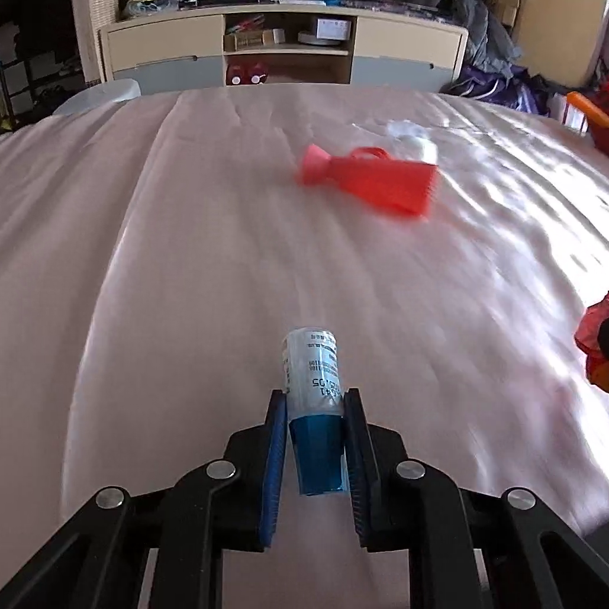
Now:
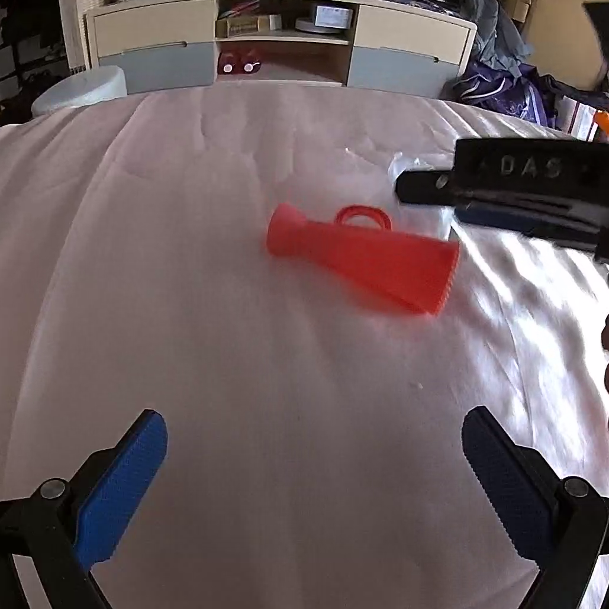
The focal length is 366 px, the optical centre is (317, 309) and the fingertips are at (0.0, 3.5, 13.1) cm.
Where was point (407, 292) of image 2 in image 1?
[404, 201]
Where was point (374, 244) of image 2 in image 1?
[377, 169]
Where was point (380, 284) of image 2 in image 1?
[385, 198]
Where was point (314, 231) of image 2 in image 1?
[334, 164]
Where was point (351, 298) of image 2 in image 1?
[365, 210]
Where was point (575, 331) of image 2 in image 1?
[542, 236]
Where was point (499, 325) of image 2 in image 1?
[478, 228]
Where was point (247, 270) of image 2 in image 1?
[286, 194]
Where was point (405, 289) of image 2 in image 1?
[402, 199]
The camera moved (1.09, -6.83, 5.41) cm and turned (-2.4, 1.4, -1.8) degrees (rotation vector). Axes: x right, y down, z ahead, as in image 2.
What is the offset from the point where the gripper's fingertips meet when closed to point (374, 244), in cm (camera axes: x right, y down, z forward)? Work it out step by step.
Same point in image 1: (377, 169)
Lens distortion: too large to triangulate
Depth ≈ 15.9 cm
Right of the camera = (x − centre x) × depth ÷ focal length = (374 − 317) × 15.9 ÷ 366 = 2.5 cm
Down from the camera = (y − centre y) × depth ÷ focal length = (244 − 309) × 15.9 ÷ 366 = -2.8 cm
From the fingertips = (right, down, depth) − fingertips = (2.5, -2.8, 15.9) − (0.0, 3.5, 13.1) = (2.5, -6.3, 2.8) cm
Would closing now pinch that exact spot? no
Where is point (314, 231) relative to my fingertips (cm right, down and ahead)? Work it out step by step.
Same point in image 1: (334, 164)
Lens distortion: too large to triangulate
Depth ≈ 16.7 cm
Right of the camera = (x − centre x) × depth ÷ focal length = (314 − 317) × 16.7 ÷ 366 = -0.1 cm
Down from the camera = (y − centre y) × depth ÷ focal length = (231 − 309) × 16.7 ÷ 366 = -3.6 cm
From the fingertips = (right, down, depth) − fingertips = (-0.1, -3.6, 16.7) − (0.0, 3.5, 13.1) = (-0.1, -7.1, 3.6) cm
Would closing now pinch that exact spot? no
